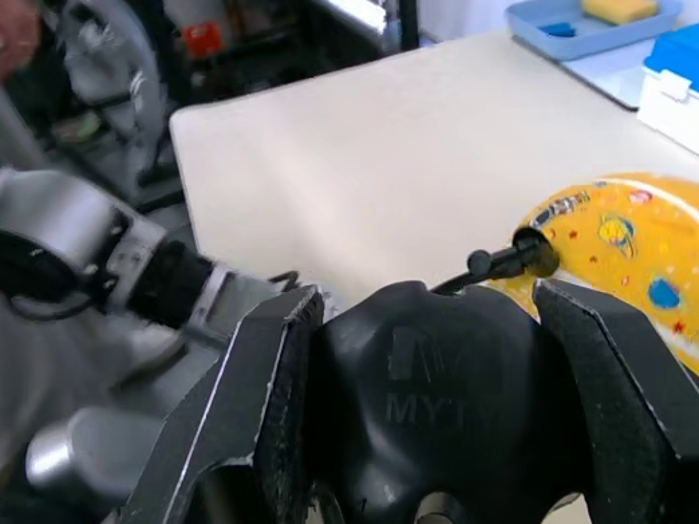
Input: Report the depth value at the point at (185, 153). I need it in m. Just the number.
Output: 0.706
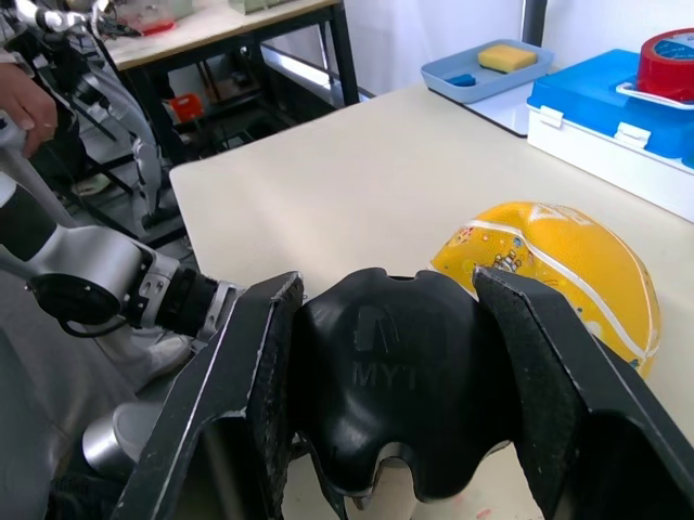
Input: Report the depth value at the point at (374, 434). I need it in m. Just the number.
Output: 0.069
